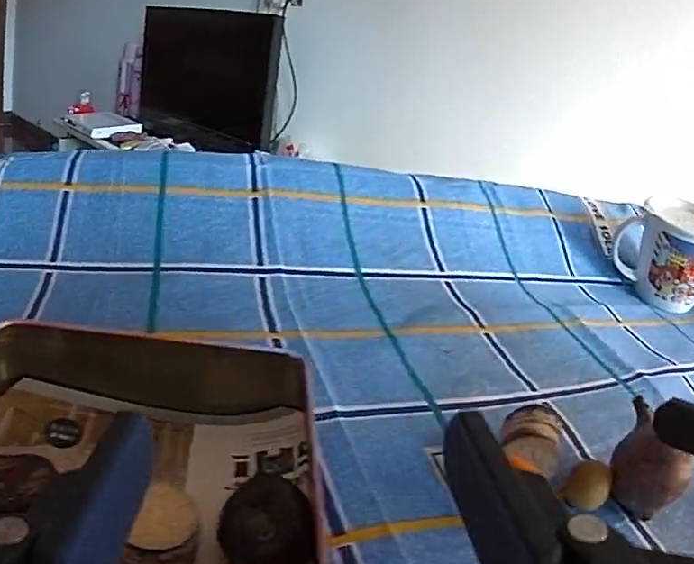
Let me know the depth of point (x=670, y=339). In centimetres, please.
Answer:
44.5 centimetres.
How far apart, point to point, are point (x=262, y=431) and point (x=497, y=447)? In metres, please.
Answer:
0.174 metres.
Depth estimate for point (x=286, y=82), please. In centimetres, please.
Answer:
177.7 centimetres.
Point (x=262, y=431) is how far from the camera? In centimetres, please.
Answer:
25.4 centimetres.
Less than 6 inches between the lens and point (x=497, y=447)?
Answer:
Yes.
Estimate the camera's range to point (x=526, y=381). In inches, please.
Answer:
13.7 inches.
